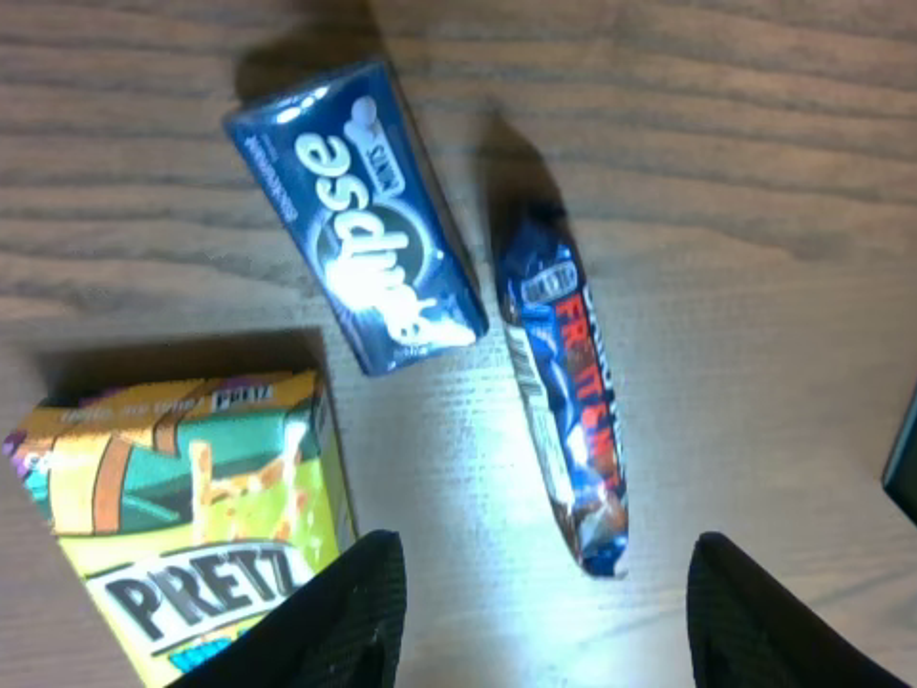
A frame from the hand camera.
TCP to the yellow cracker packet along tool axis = 7.0 centimeters.
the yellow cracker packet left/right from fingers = Left: 10.1 centimeters.
